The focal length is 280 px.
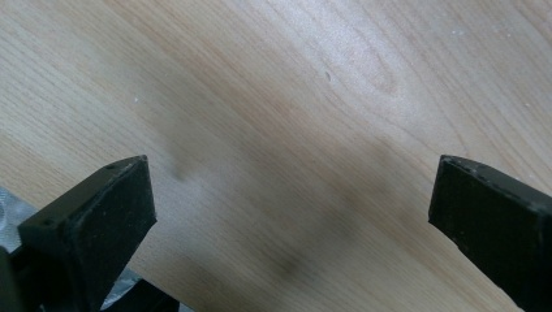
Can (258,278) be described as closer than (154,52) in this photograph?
No

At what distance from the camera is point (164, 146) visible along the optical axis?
0.12 m

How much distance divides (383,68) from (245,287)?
0.373ft

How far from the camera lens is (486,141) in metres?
0.12

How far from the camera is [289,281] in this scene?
0.430 ft

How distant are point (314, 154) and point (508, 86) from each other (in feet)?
0.27

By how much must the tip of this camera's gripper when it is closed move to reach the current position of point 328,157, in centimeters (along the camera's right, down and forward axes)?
(1.3, -0.6, 0.6)

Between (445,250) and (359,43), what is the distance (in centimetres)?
9.9

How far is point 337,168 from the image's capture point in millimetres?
119

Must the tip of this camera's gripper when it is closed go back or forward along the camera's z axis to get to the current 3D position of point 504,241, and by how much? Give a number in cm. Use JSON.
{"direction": "back", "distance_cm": 4.7}

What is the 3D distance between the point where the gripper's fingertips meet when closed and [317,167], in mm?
11

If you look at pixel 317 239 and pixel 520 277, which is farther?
pixel 317 239

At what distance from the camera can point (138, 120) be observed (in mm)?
115

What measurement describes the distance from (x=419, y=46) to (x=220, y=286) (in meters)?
0.13

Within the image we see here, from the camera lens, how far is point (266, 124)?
4.54 inches

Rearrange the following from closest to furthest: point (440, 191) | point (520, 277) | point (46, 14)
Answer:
point (520, 277) → point (440, 191) → point (46, 14)

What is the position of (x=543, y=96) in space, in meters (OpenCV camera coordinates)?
(0.107, -0.023, 0.112)

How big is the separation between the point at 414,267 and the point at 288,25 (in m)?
0.12

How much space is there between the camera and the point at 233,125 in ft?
0.38

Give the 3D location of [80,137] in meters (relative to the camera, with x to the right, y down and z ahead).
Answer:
(-0.081, -0.008, 0.117)

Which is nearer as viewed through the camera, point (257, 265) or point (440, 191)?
point (440, 191)

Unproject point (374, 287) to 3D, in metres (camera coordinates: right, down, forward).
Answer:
(0.046, 0.062, 0.132)

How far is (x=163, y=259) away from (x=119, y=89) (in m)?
0.08

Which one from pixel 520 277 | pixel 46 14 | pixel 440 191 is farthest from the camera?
pixel 46 14

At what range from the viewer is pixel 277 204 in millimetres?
123

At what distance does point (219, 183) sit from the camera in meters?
0.12

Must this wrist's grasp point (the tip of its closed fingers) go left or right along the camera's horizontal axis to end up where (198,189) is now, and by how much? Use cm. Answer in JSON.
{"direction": "left", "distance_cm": 4.2}
